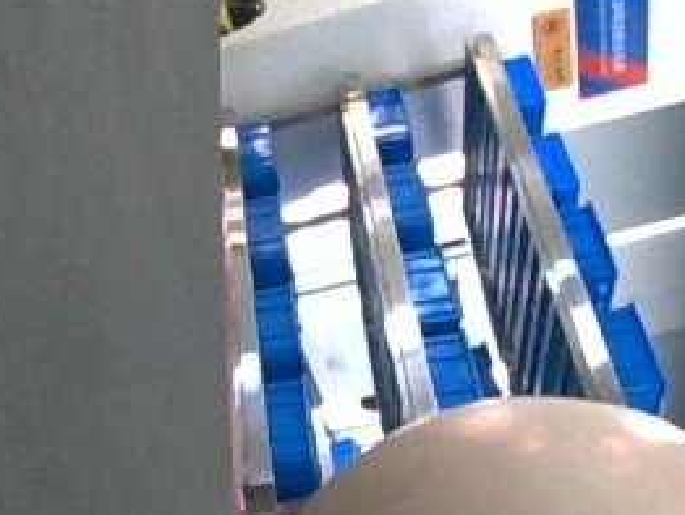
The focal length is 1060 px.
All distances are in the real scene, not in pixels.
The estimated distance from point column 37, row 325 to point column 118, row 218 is 191 mm.
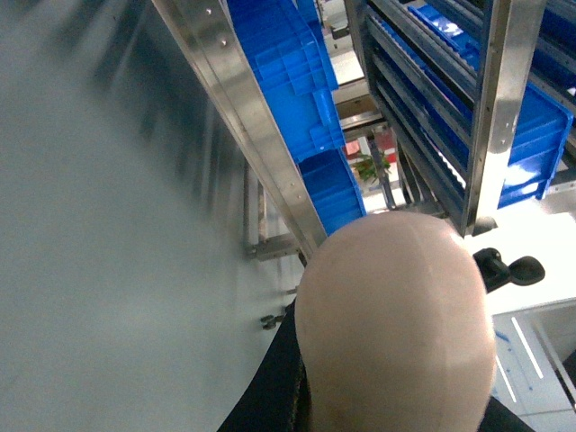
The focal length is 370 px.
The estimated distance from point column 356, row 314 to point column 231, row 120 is 771 mm.
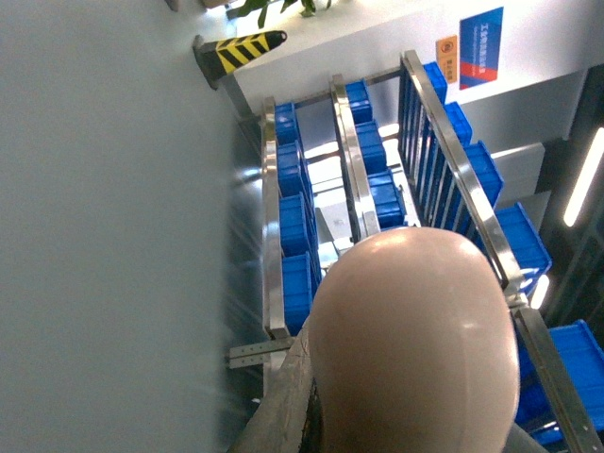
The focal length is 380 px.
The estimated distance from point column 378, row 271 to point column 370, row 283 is 3 mm.
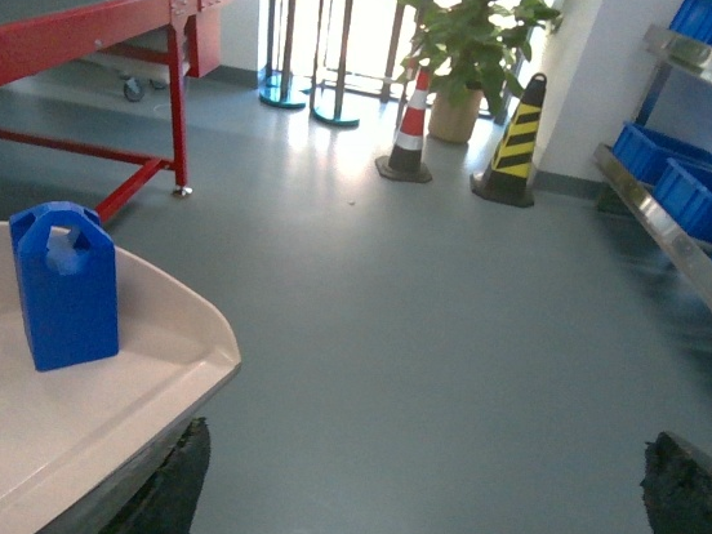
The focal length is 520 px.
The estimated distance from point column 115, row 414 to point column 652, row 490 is 277 mm.
